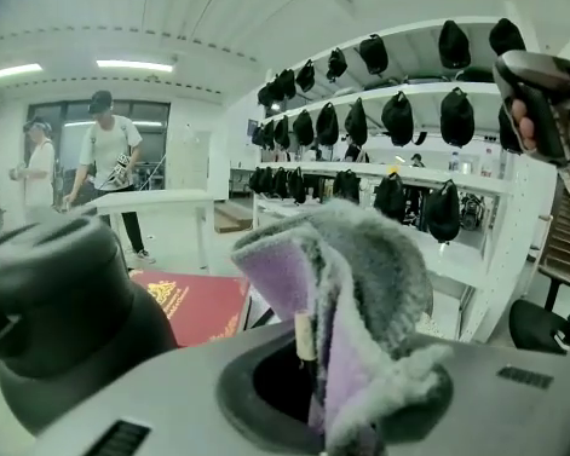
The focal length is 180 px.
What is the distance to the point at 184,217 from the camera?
3634 millimetres

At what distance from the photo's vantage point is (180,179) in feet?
12.997

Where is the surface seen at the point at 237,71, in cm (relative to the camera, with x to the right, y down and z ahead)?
(-106.0, -299.0, 296.1)

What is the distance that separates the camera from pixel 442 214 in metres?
0.564

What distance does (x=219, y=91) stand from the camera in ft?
12.839

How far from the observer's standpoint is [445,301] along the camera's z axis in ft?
3.138

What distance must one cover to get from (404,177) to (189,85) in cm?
498.8

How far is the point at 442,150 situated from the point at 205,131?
23.626 ft

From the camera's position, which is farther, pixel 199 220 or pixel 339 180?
pixel 199 220

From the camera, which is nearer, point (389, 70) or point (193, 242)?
point (389, 70)

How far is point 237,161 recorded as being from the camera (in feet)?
15.815

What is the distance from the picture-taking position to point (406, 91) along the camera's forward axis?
64.4cm

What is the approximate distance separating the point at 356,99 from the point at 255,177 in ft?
3.685

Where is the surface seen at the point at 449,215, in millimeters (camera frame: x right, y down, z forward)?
(658, -52, 549)

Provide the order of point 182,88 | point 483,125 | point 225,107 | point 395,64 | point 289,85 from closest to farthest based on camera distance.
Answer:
point 483,125 < point 395,64 < point 289,85 < point 182,88 < point 225,107

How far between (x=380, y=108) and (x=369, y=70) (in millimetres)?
241

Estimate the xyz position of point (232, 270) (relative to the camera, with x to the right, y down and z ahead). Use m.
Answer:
(-0.537, 0.427, 1.860)

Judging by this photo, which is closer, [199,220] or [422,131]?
[422,131]

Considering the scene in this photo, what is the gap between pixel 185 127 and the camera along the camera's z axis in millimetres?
3746

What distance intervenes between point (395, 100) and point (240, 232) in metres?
2.735

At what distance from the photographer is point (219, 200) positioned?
4612mm

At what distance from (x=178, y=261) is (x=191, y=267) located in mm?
229

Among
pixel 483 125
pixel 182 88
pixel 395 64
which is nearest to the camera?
pixel 483 125
